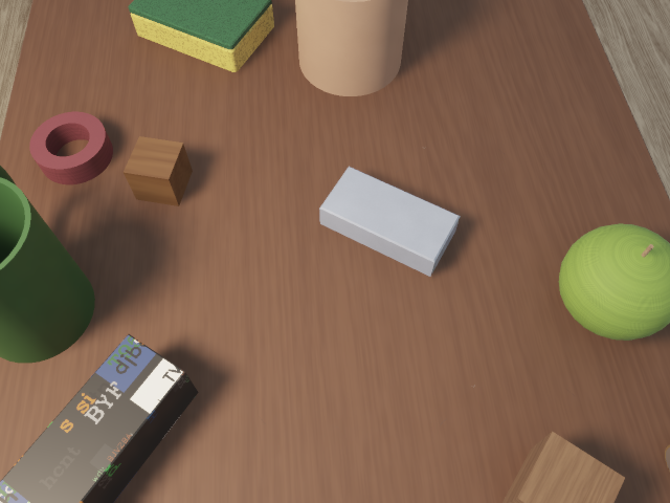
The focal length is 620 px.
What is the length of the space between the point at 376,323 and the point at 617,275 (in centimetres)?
14.7

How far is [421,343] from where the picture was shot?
15.60 inches

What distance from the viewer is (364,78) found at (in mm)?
487

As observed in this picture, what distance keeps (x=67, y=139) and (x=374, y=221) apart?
9.82 inches

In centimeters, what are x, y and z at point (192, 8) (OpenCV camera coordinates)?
(-11.8, -20.0, 51.0)

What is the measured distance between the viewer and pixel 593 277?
358mm

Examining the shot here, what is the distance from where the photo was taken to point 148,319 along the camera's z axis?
0.41m

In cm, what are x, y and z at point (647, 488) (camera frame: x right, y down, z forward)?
(17.8, 13.5, 35.2)

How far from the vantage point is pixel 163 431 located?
0.36 meters

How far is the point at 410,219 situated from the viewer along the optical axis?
0.42 meters

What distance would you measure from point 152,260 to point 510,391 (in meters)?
0.25

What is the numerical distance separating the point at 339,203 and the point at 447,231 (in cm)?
7.5

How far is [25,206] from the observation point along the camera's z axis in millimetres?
329

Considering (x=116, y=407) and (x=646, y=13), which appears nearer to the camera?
(x=116, y=407)

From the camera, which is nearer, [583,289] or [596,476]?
[596,476]

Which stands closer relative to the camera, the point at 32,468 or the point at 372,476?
the point at 32,468

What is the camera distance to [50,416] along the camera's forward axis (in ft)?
1.22
